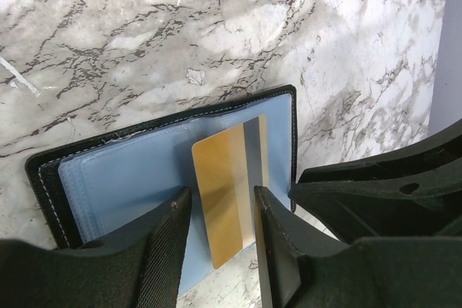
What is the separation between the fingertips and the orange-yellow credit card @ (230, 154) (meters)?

about 0.022 meters

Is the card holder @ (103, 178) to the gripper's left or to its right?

left

